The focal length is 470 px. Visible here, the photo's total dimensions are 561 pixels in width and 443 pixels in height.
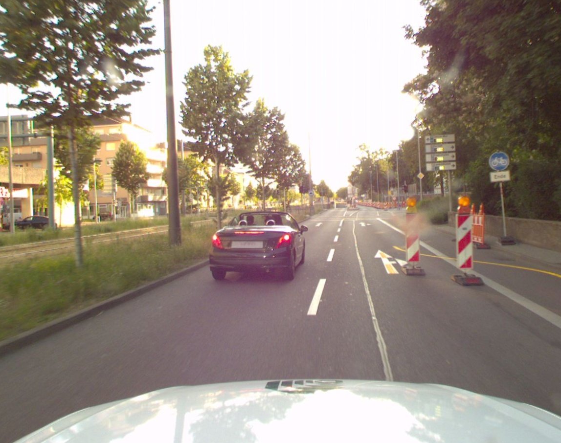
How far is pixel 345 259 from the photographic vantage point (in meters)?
12.5

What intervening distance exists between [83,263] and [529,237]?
12377 millimetres

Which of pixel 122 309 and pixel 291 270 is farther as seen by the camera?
pixel 291 270

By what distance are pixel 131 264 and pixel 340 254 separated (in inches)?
251

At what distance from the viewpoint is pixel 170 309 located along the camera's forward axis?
7.01 metres

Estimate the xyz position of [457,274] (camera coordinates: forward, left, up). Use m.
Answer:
(9.11, -3.41, -1.00)

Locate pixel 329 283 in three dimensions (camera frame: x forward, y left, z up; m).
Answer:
(8.92, -0.92, -1.13)

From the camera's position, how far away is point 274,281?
9.30 m

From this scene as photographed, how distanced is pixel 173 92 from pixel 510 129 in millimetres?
11964

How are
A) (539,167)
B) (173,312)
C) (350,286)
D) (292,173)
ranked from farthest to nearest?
(292,173) > (539,167) > (350,286) > (173,312)

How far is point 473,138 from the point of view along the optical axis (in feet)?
89.3

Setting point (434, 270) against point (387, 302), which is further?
point (434, 270)

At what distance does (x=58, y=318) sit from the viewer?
239 inches

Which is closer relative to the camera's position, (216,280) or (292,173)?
(216,280)

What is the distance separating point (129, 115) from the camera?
8781 millimetres

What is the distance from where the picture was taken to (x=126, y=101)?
30.7 feet

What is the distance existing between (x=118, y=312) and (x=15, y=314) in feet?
4.16

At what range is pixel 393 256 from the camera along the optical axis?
13.1 m

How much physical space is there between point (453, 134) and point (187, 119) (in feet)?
57.6

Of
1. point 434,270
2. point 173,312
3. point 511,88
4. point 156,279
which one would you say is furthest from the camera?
point 511,88

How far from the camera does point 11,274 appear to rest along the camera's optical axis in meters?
8.15

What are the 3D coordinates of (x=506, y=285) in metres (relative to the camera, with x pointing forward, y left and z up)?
(8.31, -3.99, -1.12)

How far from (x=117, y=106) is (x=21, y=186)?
54402 millimetres
